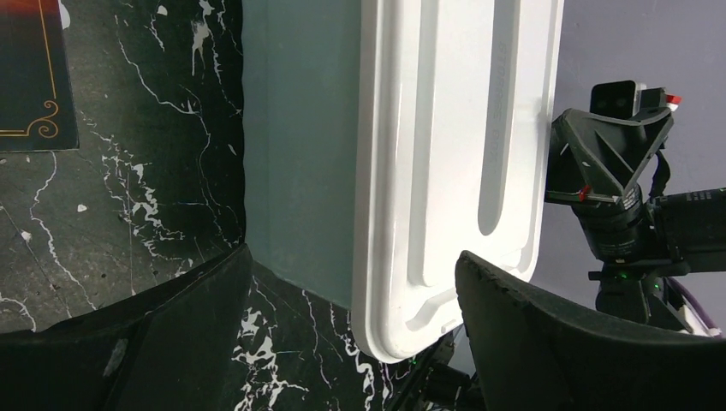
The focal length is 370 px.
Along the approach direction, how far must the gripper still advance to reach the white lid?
~6.1 centimetres.
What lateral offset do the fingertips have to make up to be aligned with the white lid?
5.5 centimetres right.
